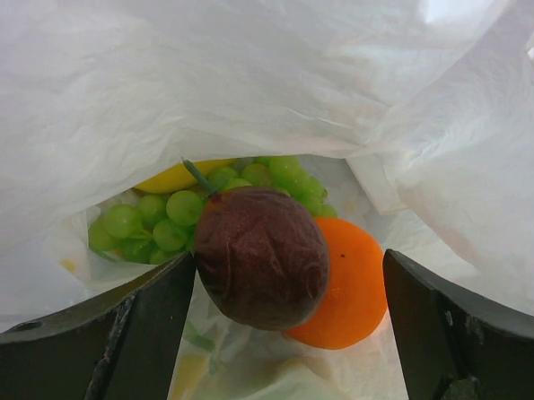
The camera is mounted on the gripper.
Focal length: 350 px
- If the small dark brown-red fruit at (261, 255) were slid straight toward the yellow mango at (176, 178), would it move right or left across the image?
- left
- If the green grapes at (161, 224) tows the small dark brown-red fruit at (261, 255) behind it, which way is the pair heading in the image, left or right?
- left
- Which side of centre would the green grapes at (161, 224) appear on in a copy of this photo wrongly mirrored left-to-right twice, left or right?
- left
